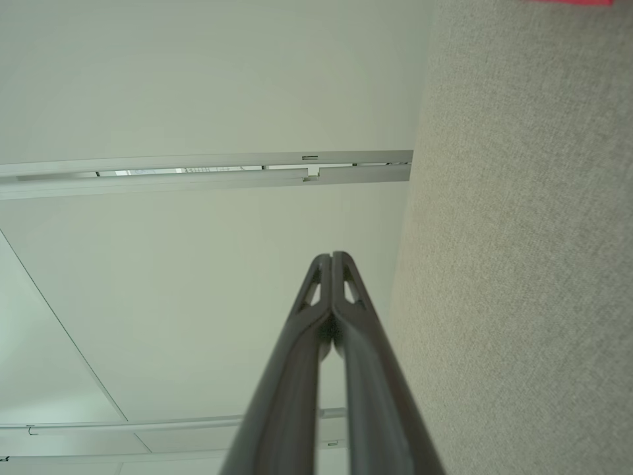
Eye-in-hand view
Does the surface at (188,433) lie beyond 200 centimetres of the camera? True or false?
false
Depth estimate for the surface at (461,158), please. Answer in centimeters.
I'd estimate 26 centimetres.
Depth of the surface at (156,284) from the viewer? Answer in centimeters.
83 centimetres or so.
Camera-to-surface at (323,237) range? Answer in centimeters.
Close to 81 centimetres.
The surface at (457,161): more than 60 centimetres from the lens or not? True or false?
false
